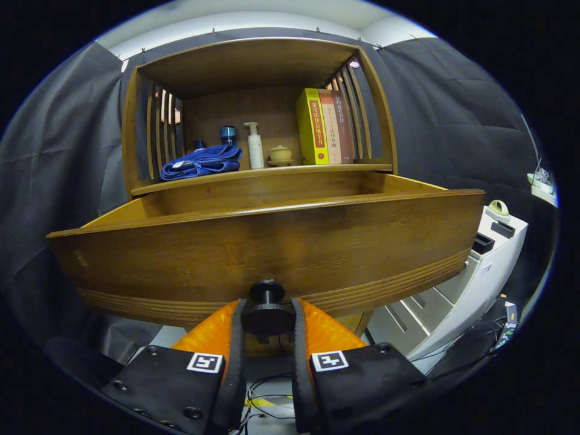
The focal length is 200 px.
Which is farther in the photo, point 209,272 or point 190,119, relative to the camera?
point 190,119

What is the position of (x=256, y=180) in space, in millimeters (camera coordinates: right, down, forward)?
(-69, -89, 406)

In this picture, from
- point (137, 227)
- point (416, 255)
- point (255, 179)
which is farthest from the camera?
point (255, 179)

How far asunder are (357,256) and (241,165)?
63.2 centimetres

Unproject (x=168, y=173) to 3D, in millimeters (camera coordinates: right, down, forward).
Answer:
(-299, -130, 416)

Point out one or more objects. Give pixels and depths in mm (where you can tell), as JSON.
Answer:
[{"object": "small lidded cup", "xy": [280, 154], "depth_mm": 625}, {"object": "white pump bottle", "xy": [255, 144], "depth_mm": 636}, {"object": "wooden drawer", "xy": [264, 247], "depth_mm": 137}, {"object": "slatted wooden hutch", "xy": [253, 64]}, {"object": "blue jar", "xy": [228, 135], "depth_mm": 597}, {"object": "folded blue towel", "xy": [201, 162], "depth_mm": 412}]

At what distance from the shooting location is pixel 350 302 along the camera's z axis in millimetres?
163

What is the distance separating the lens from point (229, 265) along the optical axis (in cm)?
13.7

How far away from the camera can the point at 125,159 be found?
0.962 feet

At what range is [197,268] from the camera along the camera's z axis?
5.30 inches

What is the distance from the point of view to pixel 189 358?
0.056m

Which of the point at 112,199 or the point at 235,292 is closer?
the point at 235,292

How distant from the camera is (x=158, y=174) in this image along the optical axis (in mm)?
442

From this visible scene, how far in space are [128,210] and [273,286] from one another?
0.317m

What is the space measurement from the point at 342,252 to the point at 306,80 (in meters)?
0.747

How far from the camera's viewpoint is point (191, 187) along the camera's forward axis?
38.6 cm

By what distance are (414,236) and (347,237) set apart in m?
0.072

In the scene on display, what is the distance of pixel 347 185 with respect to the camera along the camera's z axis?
0.443m
